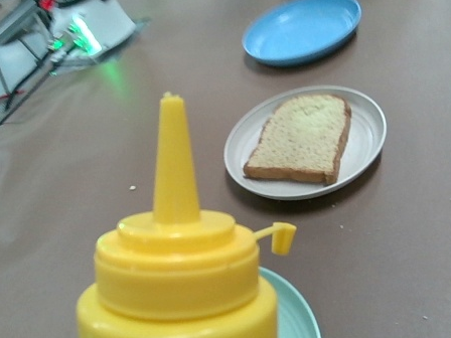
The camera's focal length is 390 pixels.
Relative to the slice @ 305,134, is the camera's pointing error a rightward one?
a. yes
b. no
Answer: b.
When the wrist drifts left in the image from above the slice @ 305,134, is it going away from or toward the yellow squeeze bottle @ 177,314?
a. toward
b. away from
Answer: a.
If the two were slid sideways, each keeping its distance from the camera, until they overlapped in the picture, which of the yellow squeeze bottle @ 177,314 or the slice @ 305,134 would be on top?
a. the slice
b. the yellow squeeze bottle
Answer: b.
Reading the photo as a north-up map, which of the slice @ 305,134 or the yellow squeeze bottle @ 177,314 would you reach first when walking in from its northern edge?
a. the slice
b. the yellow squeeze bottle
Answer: a.
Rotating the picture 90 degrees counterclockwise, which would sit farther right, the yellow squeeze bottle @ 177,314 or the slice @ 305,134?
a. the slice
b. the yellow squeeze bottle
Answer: b.
